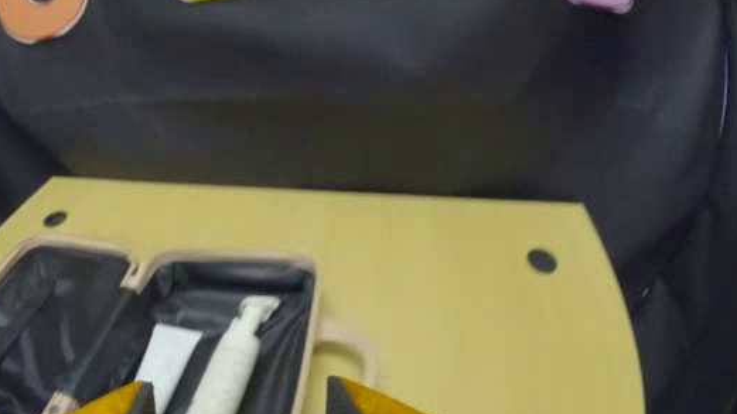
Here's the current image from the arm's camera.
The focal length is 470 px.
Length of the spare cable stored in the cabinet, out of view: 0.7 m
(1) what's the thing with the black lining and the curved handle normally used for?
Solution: It's a case for packing and carrying small items.
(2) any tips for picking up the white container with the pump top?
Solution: Grip it around the body and avoid pressing down on the top, so nothing gets dispensed.
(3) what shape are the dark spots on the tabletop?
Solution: round, like discs
(4) Which is further off, the beige suitcase @ (290, 380) or the wooden table @ (459, 310)?
Solution: The wooden table
(5) How far away from the viewer does the spot at (348, 88) sit in cm?
Solution: 68.7 centimetres
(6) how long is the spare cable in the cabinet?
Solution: 0.7 m
